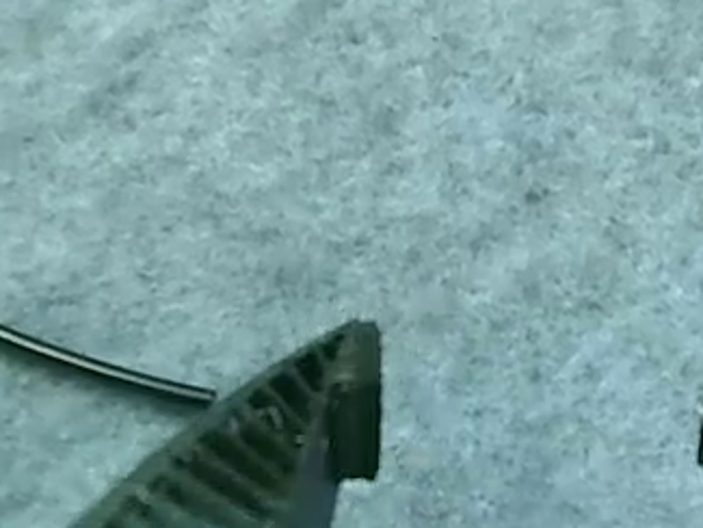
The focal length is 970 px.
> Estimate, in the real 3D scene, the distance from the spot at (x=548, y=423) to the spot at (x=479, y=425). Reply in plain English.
That's roughly 0.4 inches.
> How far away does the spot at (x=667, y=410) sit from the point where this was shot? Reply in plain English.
Its depth is about 5.8 inches.
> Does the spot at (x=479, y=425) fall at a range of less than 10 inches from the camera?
yes
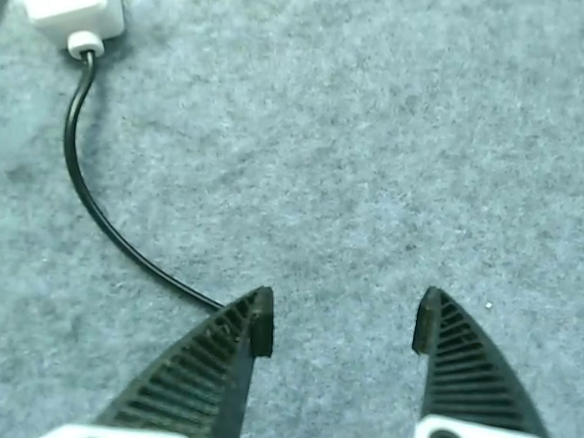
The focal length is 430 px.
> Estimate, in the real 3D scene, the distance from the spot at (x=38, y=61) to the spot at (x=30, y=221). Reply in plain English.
That's roughly 2.4 inches.
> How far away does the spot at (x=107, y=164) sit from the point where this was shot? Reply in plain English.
Its depth is about 6.2 inches.
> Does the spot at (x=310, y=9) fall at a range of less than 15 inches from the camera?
yes
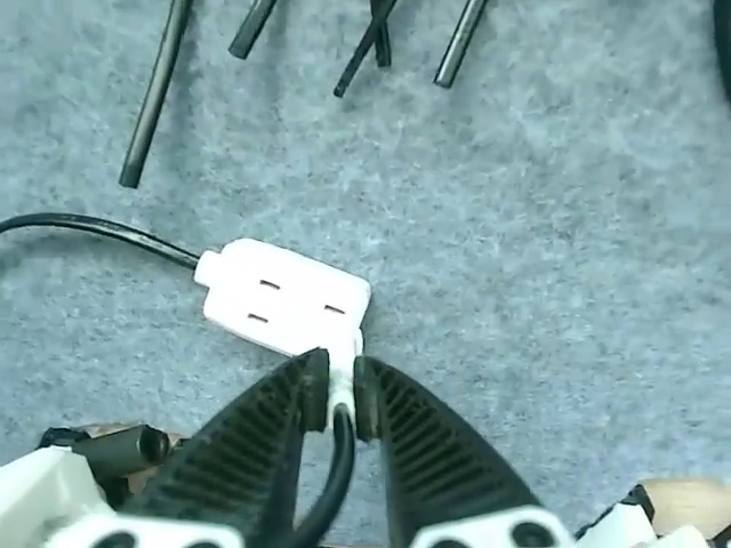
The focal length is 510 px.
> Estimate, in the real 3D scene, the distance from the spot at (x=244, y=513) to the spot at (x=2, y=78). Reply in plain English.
That's roughly 6.6 inches.
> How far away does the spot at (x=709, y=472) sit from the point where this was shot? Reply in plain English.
Its depth is about 7.4 inches.
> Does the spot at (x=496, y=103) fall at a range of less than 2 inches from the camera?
no
